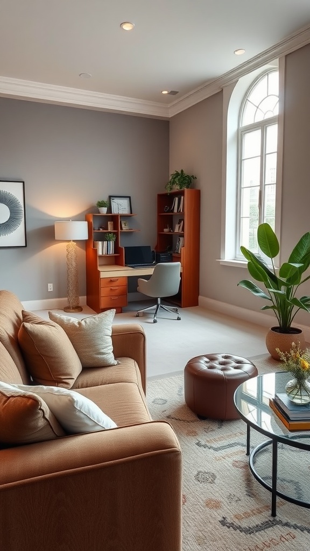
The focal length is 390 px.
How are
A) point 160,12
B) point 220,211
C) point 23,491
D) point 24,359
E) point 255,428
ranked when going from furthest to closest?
point 220,211, point 160,12, point 24,359, point 255,428, point 23,491

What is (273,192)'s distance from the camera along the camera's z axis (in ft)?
15.2

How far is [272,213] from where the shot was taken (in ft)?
15.3

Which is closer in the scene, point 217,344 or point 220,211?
point 217,344

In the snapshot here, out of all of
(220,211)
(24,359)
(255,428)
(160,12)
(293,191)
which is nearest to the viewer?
(255,428)

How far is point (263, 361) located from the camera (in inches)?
137

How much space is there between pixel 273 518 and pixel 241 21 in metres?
3.97

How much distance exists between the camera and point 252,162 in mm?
4973

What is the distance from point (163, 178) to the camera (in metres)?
6.52

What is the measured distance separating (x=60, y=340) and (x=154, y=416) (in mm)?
933

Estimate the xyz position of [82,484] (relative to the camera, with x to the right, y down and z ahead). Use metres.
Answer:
(-0.20, 0.57, 1.06)

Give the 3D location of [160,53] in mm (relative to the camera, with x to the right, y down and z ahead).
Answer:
(57, -2458, 4309)

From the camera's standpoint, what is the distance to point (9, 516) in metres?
1.00

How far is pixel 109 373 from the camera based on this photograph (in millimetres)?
2121

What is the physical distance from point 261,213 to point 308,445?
3.71 metres

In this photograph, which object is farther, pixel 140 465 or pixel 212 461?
pixel 212 461

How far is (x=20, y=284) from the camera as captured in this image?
5.55 meters

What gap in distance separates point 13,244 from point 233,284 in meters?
3.08

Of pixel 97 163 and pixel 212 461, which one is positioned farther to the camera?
pixel 97 163

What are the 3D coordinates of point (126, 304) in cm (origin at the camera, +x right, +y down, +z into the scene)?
(-41, 42, 552)

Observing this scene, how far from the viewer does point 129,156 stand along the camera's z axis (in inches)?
243

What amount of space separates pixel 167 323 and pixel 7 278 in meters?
2.35

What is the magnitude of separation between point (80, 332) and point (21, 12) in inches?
119
